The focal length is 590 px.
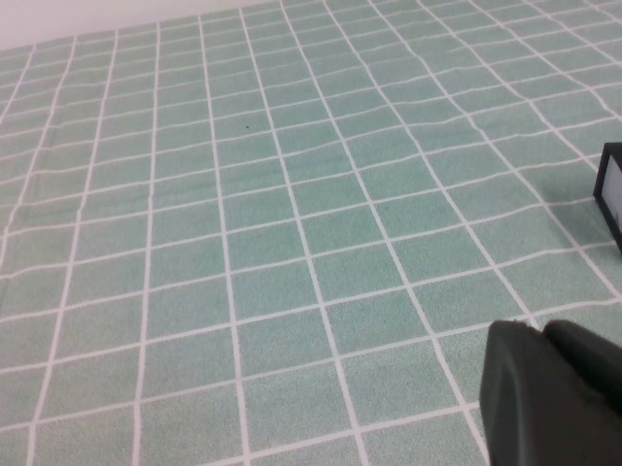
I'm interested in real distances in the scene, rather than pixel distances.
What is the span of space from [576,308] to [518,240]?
0.06 metres

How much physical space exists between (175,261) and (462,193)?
182mm

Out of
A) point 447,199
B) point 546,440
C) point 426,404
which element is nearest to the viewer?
point 546,440

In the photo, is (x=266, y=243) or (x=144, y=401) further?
(x=266, y=243)

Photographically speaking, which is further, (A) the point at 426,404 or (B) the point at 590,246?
(B) the point at 590,246

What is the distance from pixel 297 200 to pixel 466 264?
0.12 m

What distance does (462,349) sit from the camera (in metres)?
0.28

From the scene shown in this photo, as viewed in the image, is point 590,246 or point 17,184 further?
point 17,184

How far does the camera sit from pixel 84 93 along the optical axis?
22.36 inches

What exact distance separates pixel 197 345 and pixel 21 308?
115 mm

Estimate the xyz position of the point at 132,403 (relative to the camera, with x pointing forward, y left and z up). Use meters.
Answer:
(0.278, 0.082, -0.074)

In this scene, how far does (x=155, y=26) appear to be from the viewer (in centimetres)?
69.4

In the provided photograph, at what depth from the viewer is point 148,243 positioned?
372 millimetres

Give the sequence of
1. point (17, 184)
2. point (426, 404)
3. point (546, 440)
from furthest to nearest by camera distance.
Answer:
point (17, 184) → point (426, 404) → point (546, 440)

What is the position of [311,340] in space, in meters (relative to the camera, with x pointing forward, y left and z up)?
(0.293, -0.002, -0.047)

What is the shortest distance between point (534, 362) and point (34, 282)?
331mm

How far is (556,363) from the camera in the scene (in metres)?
0.09

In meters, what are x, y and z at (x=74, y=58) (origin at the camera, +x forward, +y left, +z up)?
(0.643, 0.252, 0.203)

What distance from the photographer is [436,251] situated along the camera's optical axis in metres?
0.33

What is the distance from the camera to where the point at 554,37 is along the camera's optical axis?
1.718 feet

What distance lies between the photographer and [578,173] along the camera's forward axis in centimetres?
37.0

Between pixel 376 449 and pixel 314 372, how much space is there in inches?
1.91

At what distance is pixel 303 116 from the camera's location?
18.81 inches
